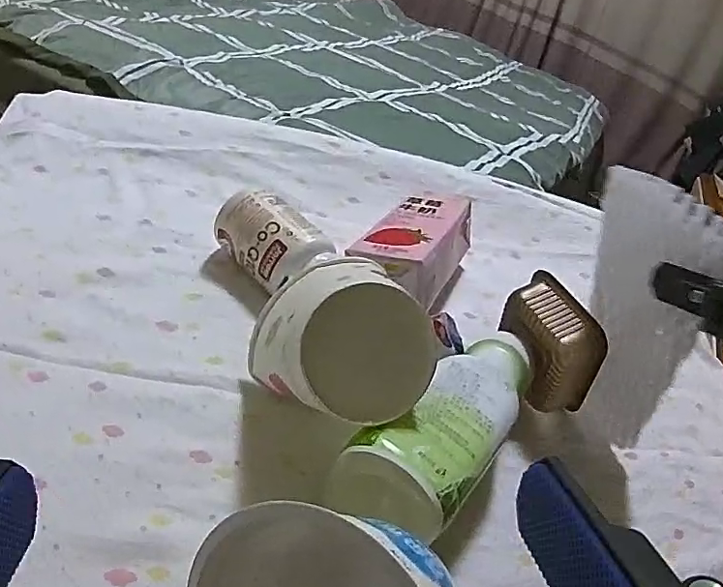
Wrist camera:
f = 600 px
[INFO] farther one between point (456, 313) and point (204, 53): Point (204, 53)
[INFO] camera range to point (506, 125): 136.7 cm
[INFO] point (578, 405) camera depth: 33.8 cm
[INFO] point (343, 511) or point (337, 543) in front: Point (337, 543)
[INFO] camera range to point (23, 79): 115.6 cm
